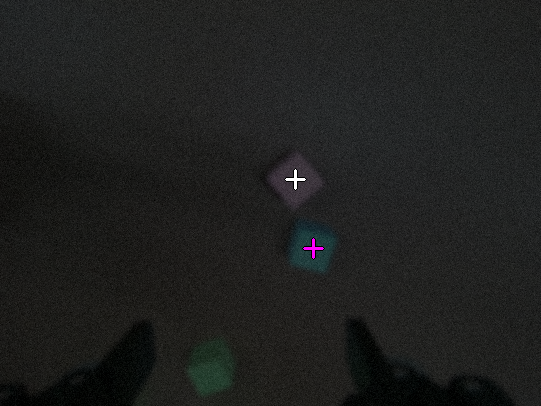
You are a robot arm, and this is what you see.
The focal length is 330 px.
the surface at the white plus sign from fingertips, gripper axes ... right by 2 inches, then up by 2 inches, then forward by 12 inches
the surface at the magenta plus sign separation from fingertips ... 13 inches
